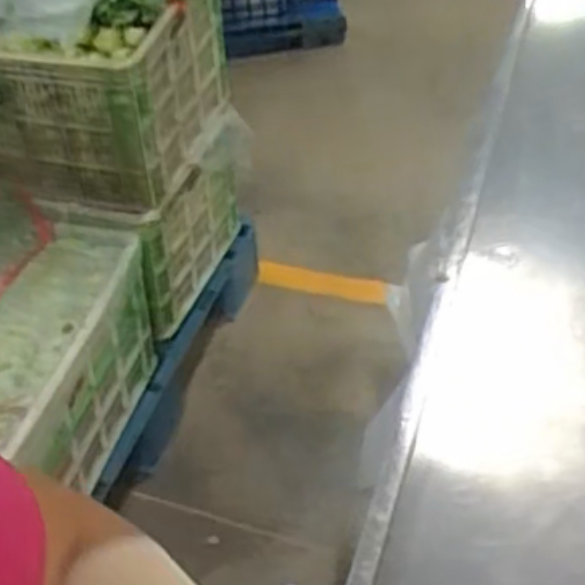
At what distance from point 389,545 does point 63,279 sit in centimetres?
96.0

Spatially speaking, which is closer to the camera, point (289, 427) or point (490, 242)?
point (490, 242)

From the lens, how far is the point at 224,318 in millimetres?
2030

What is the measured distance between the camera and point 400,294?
75.65 inches

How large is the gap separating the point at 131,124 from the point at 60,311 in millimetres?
337

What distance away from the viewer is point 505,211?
1071 millimetres

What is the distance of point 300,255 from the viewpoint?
2.460 metres

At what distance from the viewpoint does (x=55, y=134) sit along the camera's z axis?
1.565 meters

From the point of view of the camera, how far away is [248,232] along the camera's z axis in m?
2.145

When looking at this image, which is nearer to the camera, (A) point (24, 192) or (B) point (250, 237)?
(A) point (24, 192)

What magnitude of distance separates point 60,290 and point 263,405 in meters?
0.616

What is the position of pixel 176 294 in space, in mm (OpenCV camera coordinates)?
(-232, 3, 1801)

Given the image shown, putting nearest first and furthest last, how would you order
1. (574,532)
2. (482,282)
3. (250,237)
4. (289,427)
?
(574,532)
(482,282)
(289,427)
(250,237)

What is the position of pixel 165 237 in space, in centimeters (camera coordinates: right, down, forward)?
(-23.6, -10.2, 167.5)

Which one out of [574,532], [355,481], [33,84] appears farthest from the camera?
[355,481]

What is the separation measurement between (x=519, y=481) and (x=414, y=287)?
1.120 metres

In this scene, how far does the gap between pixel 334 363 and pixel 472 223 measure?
102.1 cm

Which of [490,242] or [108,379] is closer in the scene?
[490,242]

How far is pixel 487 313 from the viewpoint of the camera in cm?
90.0

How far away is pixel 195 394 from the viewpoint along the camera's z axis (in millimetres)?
1852

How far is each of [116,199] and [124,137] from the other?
5.21 inches

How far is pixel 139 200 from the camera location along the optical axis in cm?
161.4

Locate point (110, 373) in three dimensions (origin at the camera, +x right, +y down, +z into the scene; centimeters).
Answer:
(-31.4, 13.9, 154.4)
